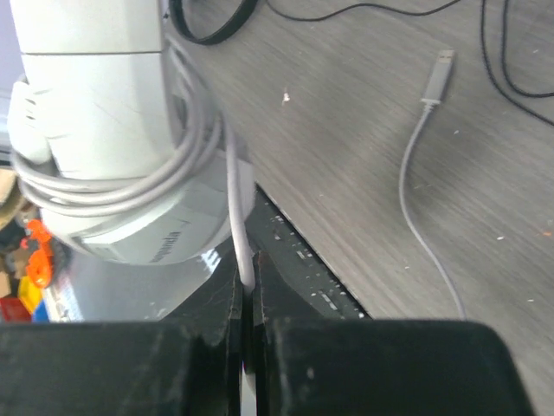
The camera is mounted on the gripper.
Of pixel column 393, row 248 and pixel column 21, row 284, the one sitting further away is pixel column 21, row 284.
The nearer to the camera, of pixel column 9, row 266 and pixel column 41, row 44, is pixel column 41, row 44.
Along the camera's viewing axis, pixel column 110, row 125 is 11.1 centimeters out.
The range from the camera to pixel column 344, row 175 is 39.2 centimeters.
Seen from the camera, pixel column 506, row 328 lies at a depth of 29.4 centimeters.
The actual distance between pixel column 344, row 175 and pixel column 506, row 328 is close to 19.2 centimeters.
The real-world distance between pixel column 110, row 125 and pixel column 41, row 44 is approximately 2.7 centimeters.
The segment joining pixel column 393, row 248 and pixel column 21, row 284 has a length of 311.5 centimeters.
